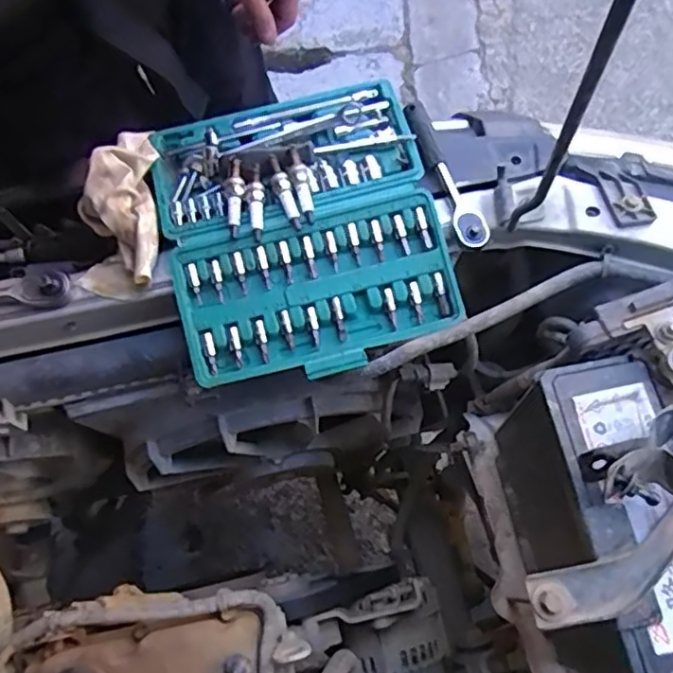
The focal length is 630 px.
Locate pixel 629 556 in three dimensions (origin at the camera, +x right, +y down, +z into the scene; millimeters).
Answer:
(200, 150, 427)

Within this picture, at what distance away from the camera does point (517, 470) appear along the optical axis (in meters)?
0.637

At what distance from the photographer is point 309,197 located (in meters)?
0.544

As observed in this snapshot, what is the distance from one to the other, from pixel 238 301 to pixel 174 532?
105.6cm

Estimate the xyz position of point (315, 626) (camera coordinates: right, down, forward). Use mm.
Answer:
(-24, 331, 706)

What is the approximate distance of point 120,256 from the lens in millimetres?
554

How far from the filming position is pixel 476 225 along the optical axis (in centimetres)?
54.4

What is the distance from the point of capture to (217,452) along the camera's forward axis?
64.6 centimetres

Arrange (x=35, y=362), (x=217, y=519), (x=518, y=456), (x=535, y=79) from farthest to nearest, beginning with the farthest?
1. (x=535, y=79)
2. (x=217, y=519)
3. (x=518, y=456)
4. (x=35, y=362)

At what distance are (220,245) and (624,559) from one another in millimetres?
394

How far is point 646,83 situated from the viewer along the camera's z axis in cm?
182.4

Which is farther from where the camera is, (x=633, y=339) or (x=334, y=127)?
(x=334, y=127)

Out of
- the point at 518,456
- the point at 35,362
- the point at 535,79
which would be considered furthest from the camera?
the point at 535,79

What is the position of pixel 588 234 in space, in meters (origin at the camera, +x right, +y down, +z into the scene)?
(0.218, -0.088, 0.550)

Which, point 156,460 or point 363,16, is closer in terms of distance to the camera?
point 156,460

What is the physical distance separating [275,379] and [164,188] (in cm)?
20.2

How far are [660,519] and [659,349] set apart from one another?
124mm

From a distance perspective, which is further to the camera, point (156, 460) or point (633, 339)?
point (156, 460)

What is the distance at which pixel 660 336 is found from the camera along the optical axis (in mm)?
470

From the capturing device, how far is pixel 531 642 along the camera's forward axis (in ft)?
1.936

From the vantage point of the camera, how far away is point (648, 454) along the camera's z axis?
17.00 inches

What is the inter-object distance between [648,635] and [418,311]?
0.950ft

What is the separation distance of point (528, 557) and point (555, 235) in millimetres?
310
